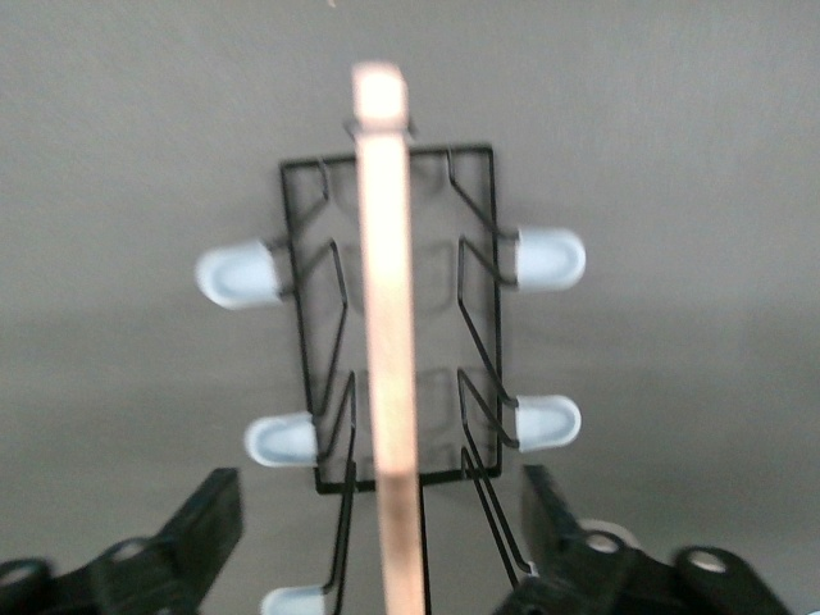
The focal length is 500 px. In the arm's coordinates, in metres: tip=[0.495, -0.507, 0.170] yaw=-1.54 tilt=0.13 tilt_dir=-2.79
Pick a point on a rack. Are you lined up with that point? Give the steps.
Rack: at (342, 297)
Spot straight below the gripper: (384, 452)
Offset right in the image ≈ -0.029 m
Offset up in the image ≈ 0.038 m
Image right, in the arm's axes = (cos(yaw), sin(yaw)) = (cos(-1.54), sin(-1.54)) = (0.031, -1.000)
Image up, in the arm's axes = (-sin(yaw), cos(yaw)) = (1.000, 0.031)
Move = offset right · image right + offset up · image up = -0.029 · (0.031, -1.000) + 0.038 · (1.000, 0.031) = (0.037, 0.030) m
Target = tip + move = (0.495, -0.507) + (0.037, 0.030) = (0.532, -0.477) m
Distance to move = √(0.037² + 0.030²) = 0.048 m
Lined up (within 0.02 m)? 0.048 ≥ 0.02, so no
